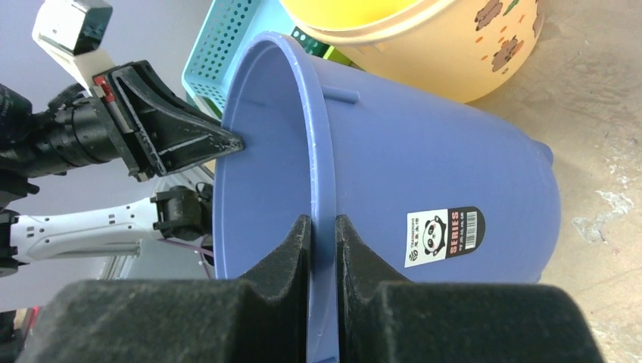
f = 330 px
What's the depth of the spot at [525, 225] in this frame? In cm, please. 24.0
What's the depth of the spot at [528, 174] in this frame? In cm, please. 25.3
What's the depth of the spot at [363, 208] in this frame? In cm, please. 15.4
What's the depth of the spot at [558, 264] in this frame? In cm, please. 35.9
What's the depth of the spot at [500, 325] in this frame? In cm, please. 3.2
